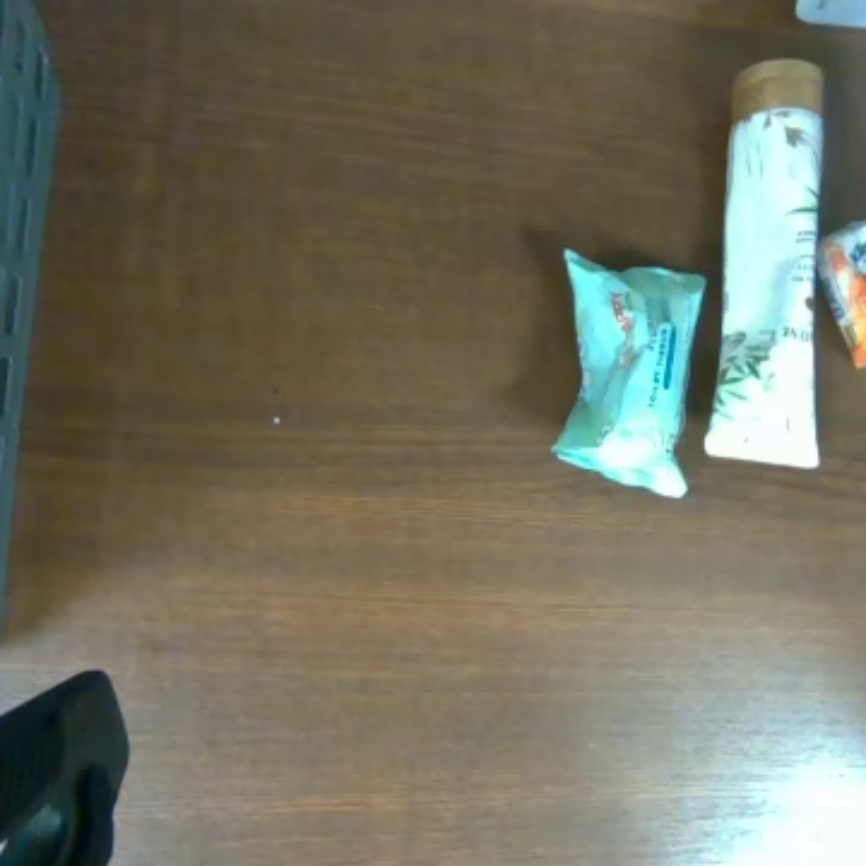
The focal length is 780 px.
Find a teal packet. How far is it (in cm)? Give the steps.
Location: (638, 304)
Edge pixels: (616, 479), (636, 271)
Apparent span = sqrt((636 - 616)**2 + (479 - 271)**2) = 209 px
True span ~ 11.1 cm
Depth = focal length * true span / apparent span = 780 * 11.1 / 209 = 41.4 cm
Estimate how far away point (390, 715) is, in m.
0.416
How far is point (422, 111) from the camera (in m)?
0.432
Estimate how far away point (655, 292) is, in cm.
41.1
